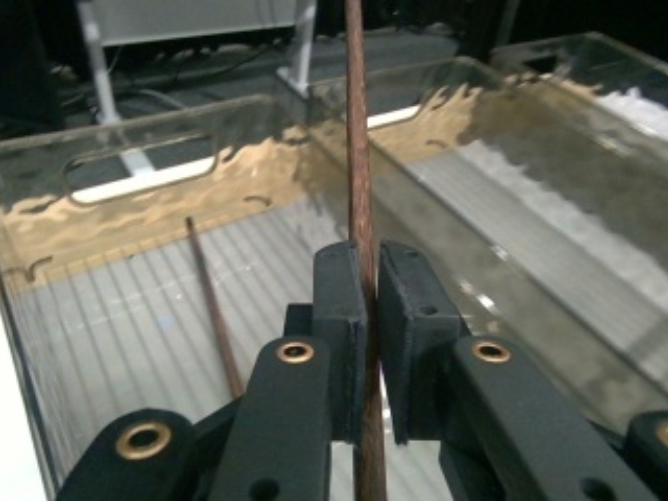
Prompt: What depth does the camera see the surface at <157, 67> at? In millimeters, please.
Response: Maybe 1744 millimeters.

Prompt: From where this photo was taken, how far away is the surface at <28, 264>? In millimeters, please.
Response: Its depth is about 239 millimeters.

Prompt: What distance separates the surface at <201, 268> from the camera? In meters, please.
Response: I'd say 0.264 meters.

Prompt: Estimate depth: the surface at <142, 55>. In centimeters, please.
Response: It's about 170.7 centimeters away.

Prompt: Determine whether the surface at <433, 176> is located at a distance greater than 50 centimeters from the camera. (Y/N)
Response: N

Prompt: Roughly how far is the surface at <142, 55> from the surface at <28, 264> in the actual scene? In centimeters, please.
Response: Close to 174.4 centimeters.

